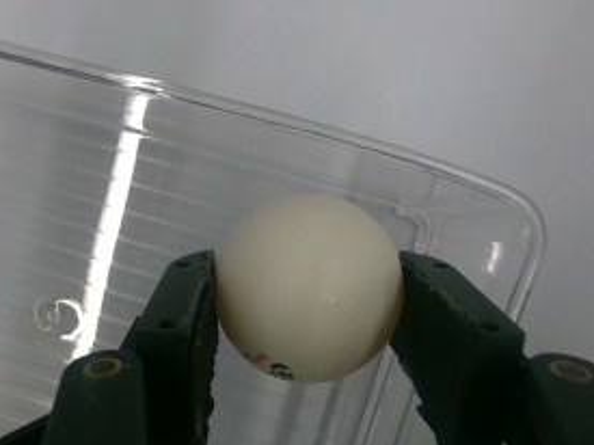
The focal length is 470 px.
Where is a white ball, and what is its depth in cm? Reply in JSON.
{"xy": [307, 286], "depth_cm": 7.6}
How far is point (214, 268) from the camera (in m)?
0.092
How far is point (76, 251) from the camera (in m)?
0.182
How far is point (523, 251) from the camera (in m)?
0.172
